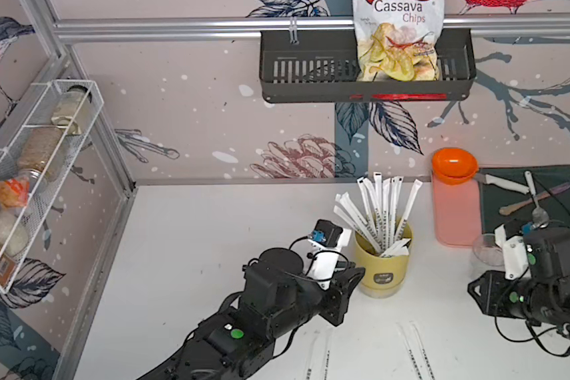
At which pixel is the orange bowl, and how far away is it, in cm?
(450, 165), 121.4 cm
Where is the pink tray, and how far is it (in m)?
(457, 209), 1.164 m
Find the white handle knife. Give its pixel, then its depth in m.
(489, 178), 1.217 m
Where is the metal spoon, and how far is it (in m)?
(540, 218), 1.146 m
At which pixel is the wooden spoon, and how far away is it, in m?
(504, 212), 1.152 m
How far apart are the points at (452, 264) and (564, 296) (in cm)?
46.9
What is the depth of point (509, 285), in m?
0.70
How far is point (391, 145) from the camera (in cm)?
121.9
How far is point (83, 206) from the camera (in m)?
1.09
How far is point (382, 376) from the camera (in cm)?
90.6
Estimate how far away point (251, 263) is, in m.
0.58
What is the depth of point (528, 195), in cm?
118.1
